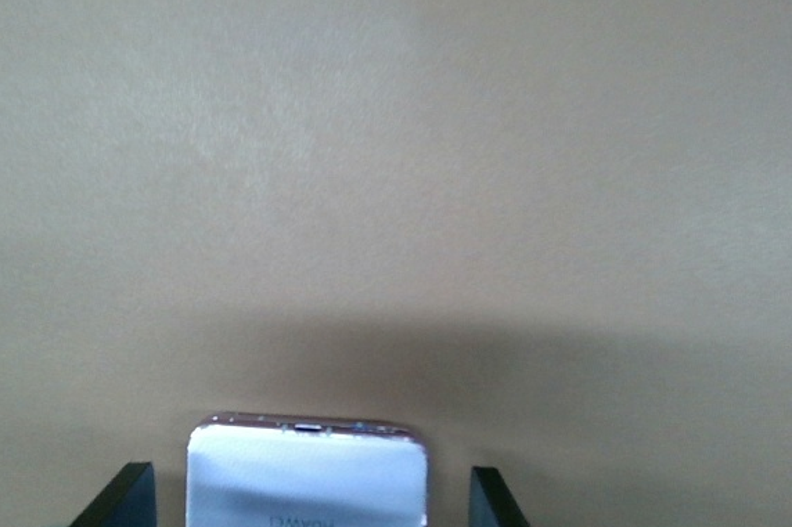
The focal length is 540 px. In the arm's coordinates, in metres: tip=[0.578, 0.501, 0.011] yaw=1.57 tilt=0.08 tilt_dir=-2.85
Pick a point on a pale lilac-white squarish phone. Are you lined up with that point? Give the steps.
Pale lilac-white squarish phone: pixel (308, 518)
Going straight down, the gripper lands at: (317, 477)
Offset right in the picture ≈ -0.003 m
Offset up in the picture ≈ -0.012 m
Picture right, in the arm's axes = (cos(yaw), sin(yaw)) = (cos(1.57), sin(1.57)) = (0.001, 1.000)
Picture up, in the arm's axes = (-sin(yaw), cos(yaw)) = (-1.000, 0.001)
Move = offset right × picture right + offset up × picture up = -0.003 × (0.001, 1.000) + (-0.012) × (-1.000, 0.001) = (0.012, -0.003) m
New position = tip + move = (0.578, 0.501) + (0.012, -0.003) = (0.590, 0.498) m
Length of the move = √(0.012² + (-0.003)²) = 0.012 m
Lined up (within 0.02 m)? 0.012 < 0.02, so yes
